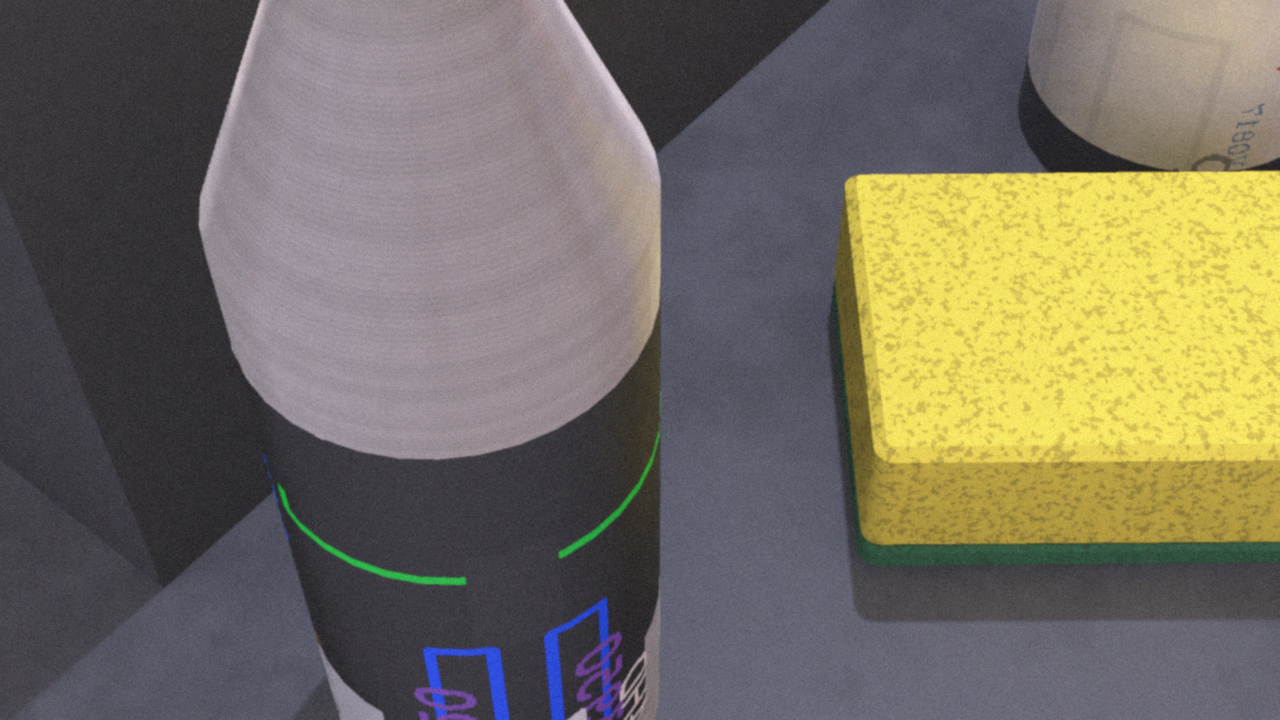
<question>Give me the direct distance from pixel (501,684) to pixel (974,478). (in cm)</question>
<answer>That's roughly 9.6 cm.</answer>
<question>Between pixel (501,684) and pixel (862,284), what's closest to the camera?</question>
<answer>Closer: pixel (501,684)</answer>
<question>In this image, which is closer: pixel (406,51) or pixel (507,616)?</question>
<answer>Pixel (406,51) is nearer the lens.</answer>
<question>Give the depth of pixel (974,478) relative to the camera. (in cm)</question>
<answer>I'd say 30.1 cm.</answer>
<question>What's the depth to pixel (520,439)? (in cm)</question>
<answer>The camera is 20.9 cm from pixel (520,439).</answer>
